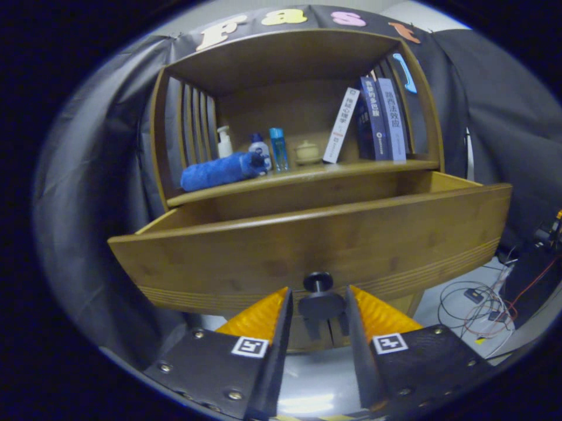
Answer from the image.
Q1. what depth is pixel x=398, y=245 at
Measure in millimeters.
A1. 141

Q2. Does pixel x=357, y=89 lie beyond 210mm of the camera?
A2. Yes

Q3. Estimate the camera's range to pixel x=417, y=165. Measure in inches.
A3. 10.9

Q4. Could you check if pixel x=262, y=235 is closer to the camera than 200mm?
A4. Yes

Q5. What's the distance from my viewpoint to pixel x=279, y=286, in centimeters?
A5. 16.4

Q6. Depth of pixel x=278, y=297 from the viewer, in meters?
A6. 0.124

